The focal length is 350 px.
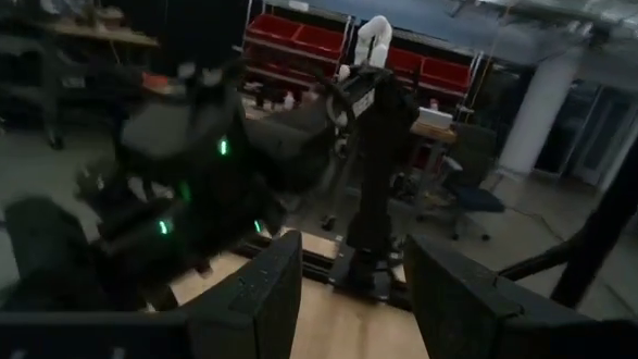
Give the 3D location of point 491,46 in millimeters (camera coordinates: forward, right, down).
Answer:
(4958, 2452, -1887)

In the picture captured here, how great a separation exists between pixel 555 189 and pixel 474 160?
2913 mm

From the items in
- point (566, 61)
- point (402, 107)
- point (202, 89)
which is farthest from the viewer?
point (566, 61)

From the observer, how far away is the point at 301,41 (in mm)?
4290

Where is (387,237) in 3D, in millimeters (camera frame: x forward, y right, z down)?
(672, 132, 112)

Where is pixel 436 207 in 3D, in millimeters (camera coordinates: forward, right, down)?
(3551, 1195, 283)

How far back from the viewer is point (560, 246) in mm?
602

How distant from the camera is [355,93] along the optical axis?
421 millimetres

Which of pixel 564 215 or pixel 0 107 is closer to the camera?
pixel 0 107

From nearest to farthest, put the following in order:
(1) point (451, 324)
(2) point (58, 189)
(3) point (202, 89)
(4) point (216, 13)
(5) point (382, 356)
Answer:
(1) point (451, 324), (3) point (202, 89), (5) point (382, 356), (2) point (58, 189), (4) point (216, 13)

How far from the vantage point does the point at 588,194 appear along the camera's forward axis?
5.51m

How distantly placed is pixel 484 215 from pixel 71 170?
4181 millimetres

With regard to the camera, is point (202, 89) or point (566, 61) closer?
point (202, 89)

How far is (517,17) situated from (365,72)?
5536 mm

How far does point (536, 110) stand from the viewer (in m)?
5.05

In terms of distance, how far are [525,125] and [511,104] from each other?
1.287 feet

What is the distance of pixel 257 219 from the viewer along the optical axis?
26.9 cm

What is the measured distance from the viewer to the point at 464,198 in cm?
323.1

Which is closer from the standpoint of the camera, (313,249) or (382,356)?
(382,356)

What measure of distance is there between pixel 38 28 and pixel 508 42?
5443 mm

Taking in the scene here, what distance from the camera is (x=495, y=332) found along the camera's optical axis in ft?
0.19

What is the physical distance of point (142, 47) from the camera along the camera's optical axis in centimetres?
390.1

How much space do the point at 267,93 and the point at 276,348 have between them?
3444 mm
